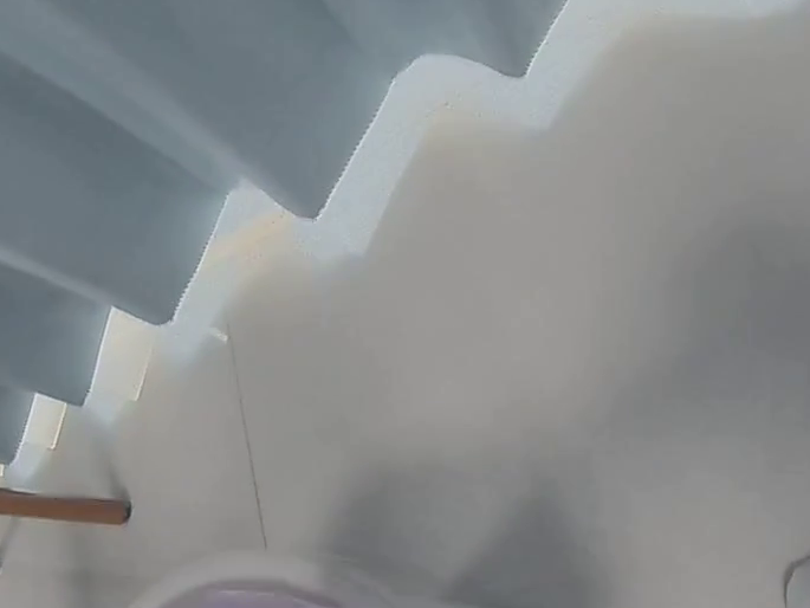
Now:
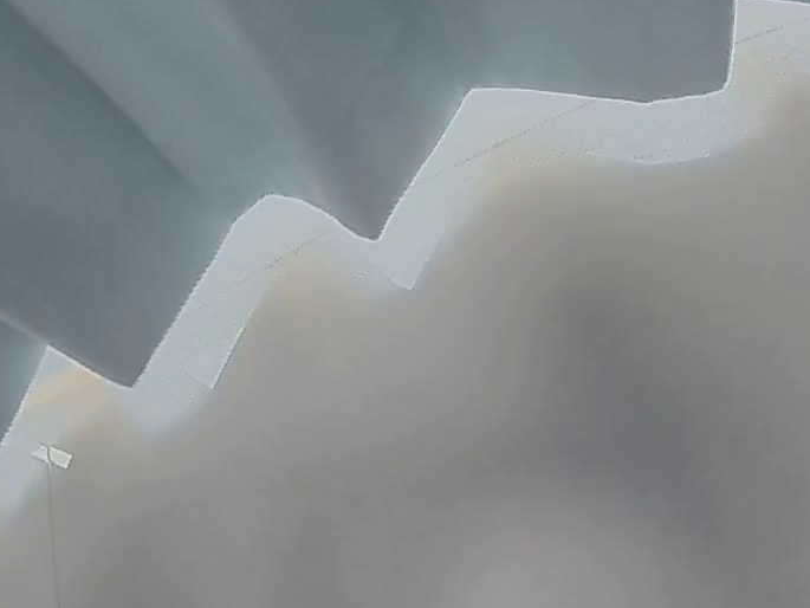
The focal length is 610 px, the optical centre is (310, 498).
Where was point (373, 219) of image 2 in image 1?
[519, 62]
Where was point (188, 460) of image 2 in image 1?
[367, 278]
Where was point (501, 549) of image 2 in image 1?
[653, 306]
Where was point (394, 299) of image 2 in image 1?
[540, 129]
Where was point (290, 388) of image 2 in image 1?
[456, 207]
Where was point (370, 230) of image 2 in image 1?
[517, 71]
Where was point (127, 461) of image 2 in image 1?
[306, 290]
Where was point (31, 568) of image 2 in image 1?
[214, 398]
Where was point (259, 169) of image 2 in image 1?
[415, 32]
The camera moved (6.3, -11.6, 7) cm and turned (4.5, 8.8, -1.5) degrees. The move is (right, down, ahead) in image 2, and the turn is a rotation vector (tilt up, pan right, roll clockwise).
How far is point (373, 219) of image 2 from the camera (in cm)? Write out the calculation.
Match in image 1: (519, 62)
Lens distortion: too large to triangulate
Estimated depth ≈ 35.5 cm
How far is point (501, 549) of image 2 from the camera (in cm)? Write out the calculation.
Match in image 1: (653, 306)
Lens distortion: too large to triangulate
Estimated depth ≈ 31.8 cm
